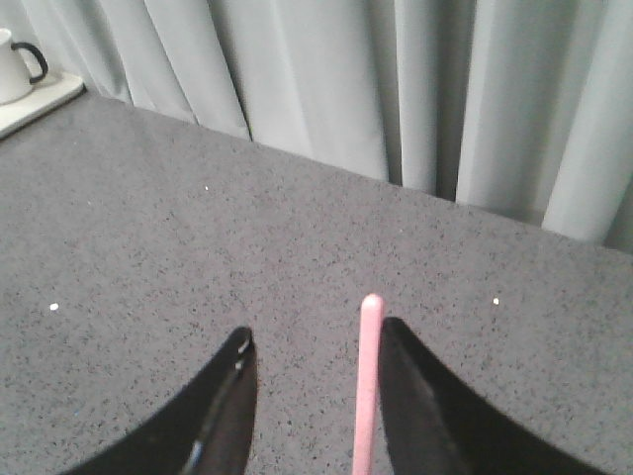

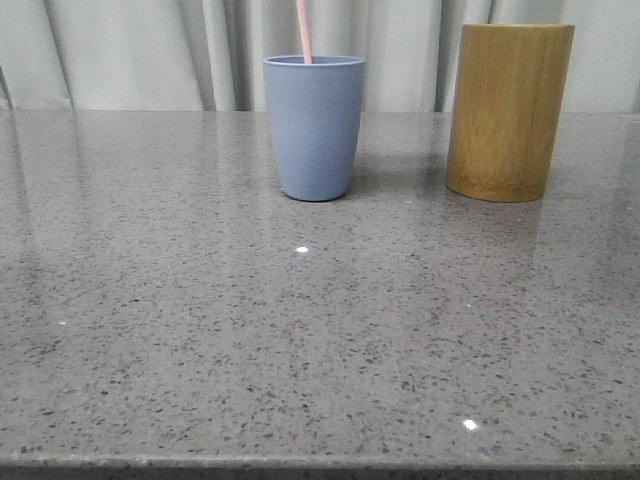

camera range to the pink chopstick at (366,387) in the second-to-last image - 184 millimeters
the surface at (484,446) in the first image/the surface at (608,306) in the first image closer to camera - the surface at (484,446) in the first image
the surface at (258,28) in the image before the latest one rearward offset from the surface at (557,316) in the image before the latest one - 132 millimeters
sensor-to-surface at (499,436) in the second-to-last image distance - 67 millimeters
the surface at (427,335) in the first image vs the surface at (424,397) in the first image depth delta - 313 millimeters
